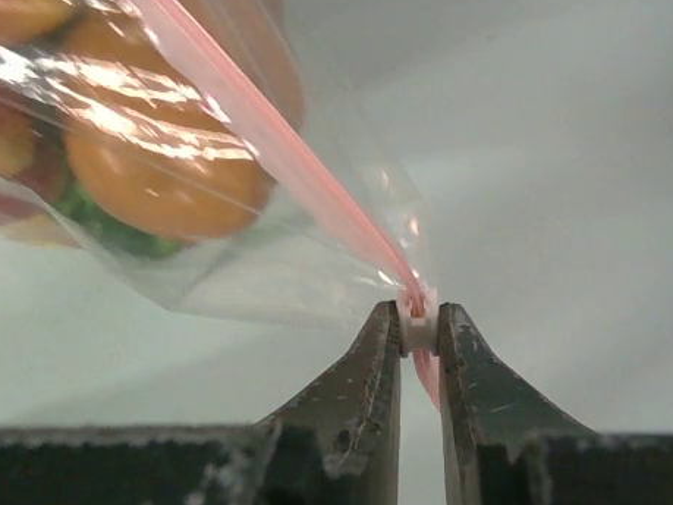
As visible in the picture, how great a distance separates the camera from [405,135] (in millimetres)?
459

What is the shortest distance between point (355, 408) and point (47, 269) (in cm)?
35.6

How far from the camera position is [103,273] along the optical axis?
408 millimetres

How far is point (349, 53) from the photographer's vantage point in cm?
43.4

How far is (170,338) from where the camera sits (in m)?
0.429

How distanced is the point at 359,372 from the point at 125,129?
89 mm

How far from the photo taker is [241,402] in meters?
0.452

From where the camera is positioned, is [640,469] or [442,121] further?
[442,121]

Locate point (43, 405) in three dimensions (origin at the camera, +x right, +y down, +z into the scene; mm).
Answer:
(-176, 93, 411)

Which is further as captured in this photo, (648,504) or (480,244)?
(480,244)

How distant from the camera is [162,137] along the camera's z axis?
15.4 centimetres

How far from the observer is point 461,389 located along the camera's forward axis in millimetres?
90

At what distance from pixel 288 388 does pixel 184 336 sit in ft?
0.273

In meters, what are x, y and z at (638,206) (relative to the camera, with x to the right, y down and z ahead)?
(0.279, -0.043, 0.550)

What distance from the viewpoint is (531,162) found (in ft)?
1.643

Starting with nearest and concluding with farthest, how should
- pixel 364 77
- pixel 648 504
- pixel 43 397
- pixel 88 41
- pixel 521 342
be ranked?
1. pixel 648 504
2. pixel 88 41
3. pixel 43 397
4. pixel 364 77
5. pixel 521 342

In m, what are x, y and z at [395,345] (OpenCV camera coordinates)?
(0.011, 0.017, 0.116)

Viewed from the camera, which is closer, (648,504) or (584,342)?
(648,504)

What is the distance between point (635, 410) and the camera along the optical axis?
1.944 feet

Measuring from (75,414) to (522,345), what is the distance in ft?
1.115

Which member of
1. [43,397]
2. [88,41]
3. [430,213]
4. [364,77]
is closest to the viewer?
[88,41]

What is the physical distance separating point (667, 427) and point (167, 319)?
508 mm
